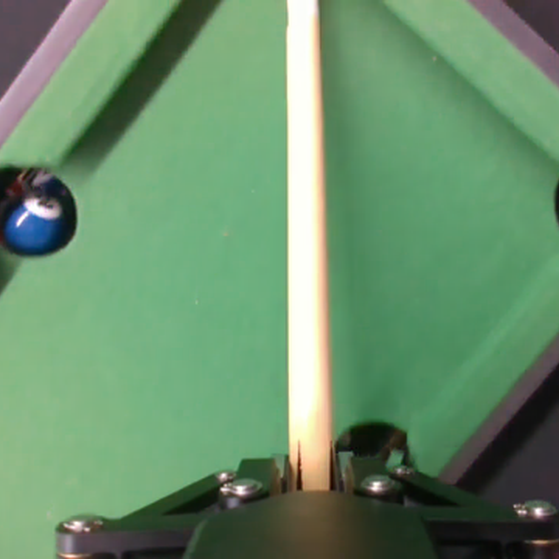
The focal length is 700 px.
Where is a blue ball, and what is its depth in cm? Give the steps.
Pixel: (34, 232)
Endpoints: (35, 197), (35, 253)
Apparent size = 253 - 197 = 56 px
Real size ~ 2.2 cm
Depth = focal length * real size / apparent size = 700 * 2.2 / 56 = 27.5 cm
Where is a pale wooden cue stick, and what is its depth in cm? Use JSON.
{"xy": [311, 416], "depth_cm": 17.7}
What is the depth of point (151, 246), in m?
0.281
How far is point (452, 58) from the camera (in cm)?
26.7
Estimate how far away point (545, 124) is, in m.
0.274
